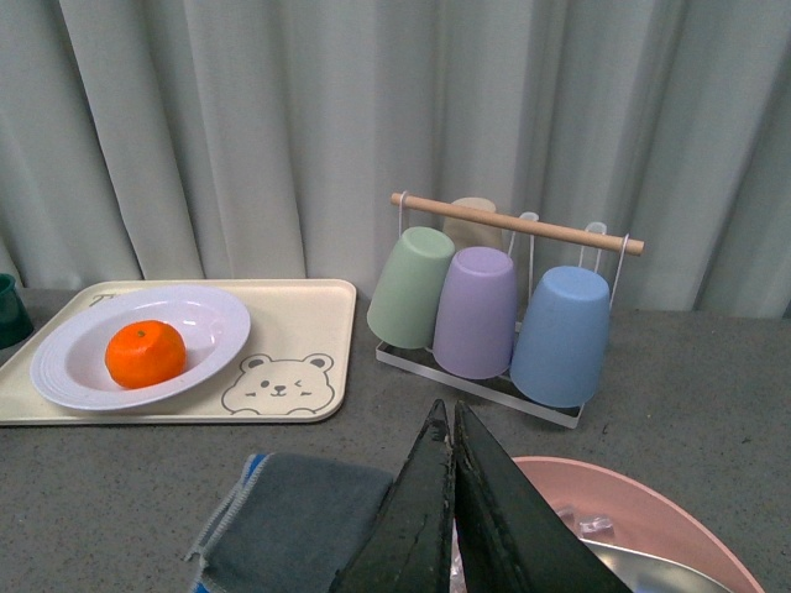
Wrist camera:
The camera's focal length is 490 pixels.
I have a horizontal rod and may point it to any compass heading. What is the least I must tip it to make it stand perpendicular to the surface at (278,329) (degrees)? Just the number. 89
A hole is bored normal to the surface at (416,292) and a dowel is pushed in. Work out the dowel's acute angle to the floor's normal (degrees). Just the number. 84
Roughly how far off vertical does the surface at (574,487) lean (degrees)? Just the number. 8
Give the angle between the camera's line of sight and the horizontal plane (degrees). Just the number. 30
